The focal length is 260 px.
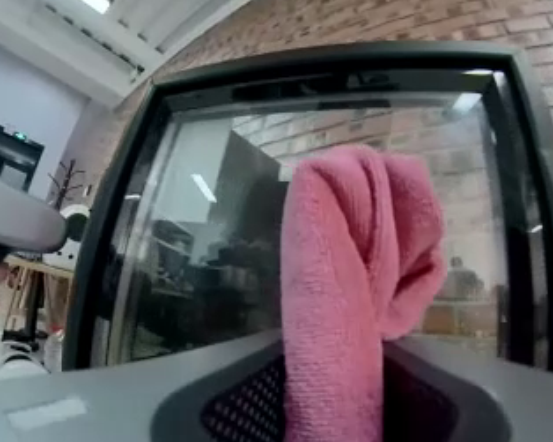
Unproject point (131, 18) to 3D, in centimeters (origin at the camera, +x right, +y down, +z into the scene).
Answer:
(-141.9, -175.7, 197.5)

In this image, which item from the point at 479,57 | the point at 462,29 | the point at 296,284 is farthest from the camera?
the point at 462,29

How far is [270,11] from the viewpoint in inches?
43.43

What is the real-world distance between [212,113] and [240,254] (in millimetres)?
145

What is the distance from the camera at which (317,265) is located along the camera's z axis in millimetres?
85

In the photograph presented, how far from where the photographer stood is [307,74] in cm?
20.4

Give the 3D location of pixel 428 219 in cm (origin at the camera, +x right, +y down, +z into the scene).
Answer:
(5.9, 0.0, 9.2)

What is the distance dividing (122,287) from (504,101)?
35.7 cm

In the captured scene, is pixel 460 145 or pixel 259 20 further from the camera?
pixel 259 20

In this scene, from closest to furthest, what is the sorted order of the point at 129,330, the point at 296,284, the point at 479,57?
the point at 296,284
the point at 479,57
the point at 129,330

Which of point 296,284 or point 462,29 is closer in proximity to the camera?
point 296,284

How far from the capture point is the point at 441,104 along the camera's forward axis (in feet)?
0.550

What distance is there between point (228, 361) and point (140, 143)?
242mm

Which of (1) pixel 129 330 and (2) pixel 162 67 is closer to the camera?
(1) pixel 129 330

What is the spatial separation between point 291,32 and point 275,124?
3.111ft

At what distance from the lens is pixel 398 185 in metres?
0.095

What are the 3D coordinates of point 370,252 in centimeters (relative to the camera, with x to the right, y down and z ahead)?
(3.2, 1.2, 8.8)

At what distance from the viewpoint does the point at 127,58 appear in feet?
8.045

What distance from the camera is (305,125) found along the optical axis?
8.68 inches

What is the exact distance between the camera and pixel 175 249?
24.6 cm

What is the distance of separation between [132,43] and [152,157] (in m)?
2.803

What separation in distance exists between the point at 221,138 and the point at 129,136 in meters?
0.093

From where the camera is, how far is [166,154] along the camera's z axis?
26.8cm
